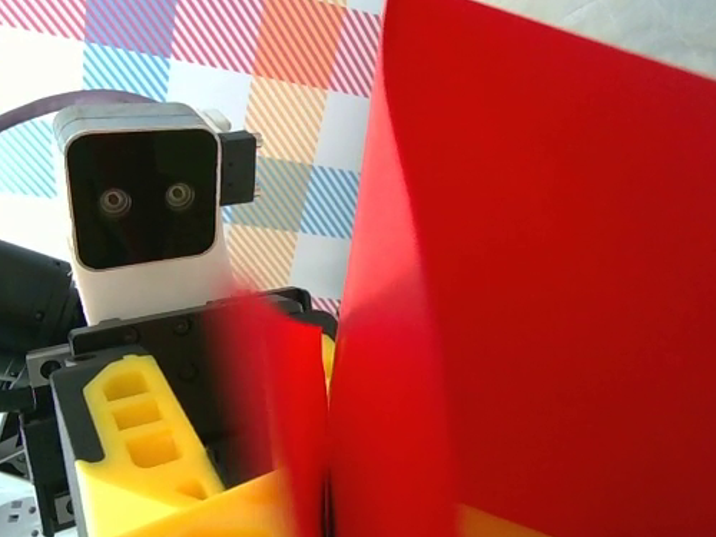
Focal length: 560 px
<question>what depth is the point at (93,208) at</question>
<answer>154 mm.</answer>
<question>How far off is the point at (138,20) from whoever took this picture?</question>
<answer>554 mm.</answer>
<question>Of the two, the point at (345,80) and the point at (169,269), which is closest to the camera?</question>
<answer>The point at (169,269).</answer>
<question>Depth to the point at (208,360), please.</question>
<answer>176 mm.</answer>
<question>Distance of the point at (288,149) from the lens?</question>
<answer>649 mm.</answer>
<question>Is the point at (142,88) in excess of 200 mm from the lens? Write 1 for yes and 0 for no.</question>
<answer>1</answer>
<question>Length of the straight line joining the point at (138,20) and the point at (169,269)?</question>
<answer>481 mm.</answer>
